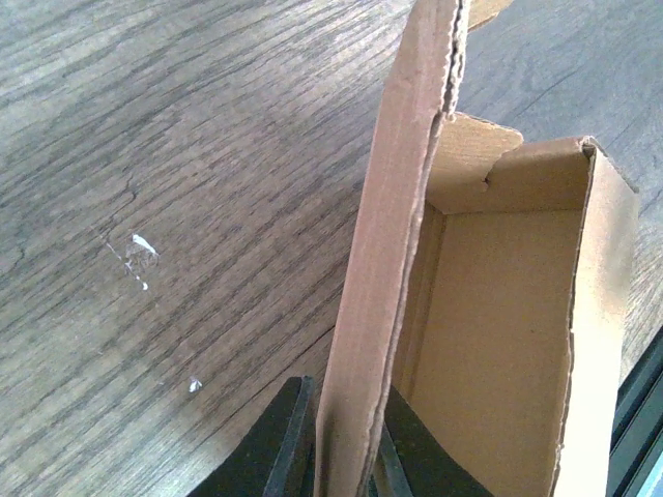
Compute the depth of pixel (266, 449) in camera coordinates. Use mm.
61 mm
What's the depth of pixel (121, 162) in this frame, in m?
0.167 m
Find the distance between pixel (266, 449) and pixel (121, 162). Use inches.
5.8 in
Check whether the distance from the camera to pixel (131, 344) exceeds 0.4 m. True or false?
false
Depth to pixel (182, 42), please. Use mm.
178 mm
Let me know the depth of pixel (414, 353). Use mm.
199 mm
